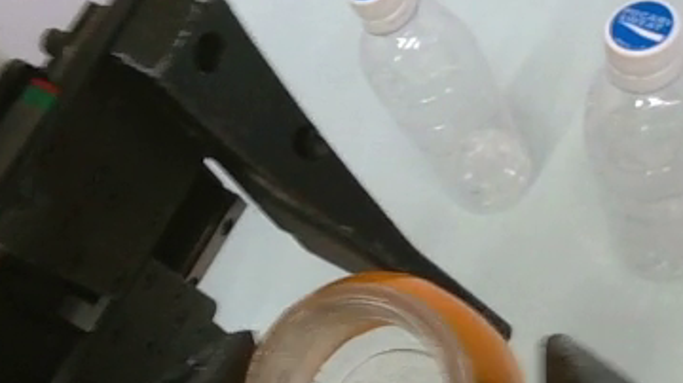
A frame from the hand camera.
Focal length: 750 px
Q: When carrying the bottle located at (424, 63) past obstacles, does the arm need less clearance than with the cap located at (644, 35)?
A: No
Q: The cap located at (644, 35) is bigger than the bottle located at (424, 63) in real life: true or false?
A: False
